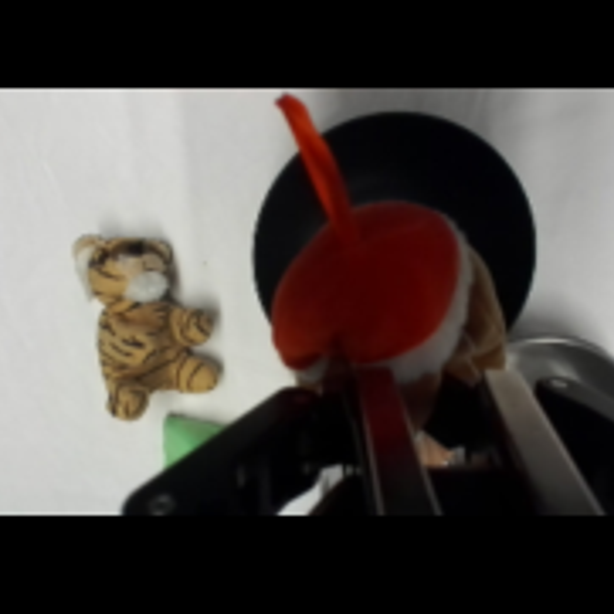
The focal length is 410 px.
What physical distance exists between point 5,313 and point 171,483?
0.37m

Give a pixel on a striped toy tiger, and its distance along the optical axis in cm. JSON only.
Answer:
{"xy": [144, 327], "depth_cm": 28.8}

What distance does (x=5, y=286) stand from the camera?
35.5 centimetres

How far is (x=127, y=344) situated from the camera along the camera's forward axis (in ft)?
0.91

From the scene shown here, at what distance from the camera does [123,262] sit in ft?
0.95

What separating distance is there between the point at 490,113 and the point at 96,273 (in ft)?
0.99

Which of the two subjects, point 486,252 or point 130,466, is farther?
point 130,466

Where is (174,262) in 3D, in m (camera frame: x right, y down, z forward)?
(-0.109, -0.036, 0.335)

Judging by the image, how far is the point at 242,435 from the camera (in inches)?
3.77

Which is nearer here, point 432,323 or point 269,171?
point 432,323

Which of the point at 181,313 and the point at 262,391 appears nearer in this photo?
the point at 181,313

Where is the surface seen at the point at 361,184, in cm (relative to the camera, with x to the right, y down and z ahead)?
(4.0, -9.1, 30.6)

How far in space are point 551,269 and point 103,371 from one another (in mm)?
341

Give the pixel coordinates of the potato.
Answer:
[381, 286]

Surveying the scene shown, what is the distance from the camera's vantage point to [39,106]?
0.32 metres

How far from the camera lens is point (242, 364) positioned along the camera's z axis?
345 mm

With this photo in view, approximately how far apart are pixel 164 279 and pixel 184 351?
0.07m

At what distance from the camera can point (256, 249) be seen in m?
0.27

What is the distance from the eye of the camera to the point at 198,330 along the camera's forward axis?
0.31m
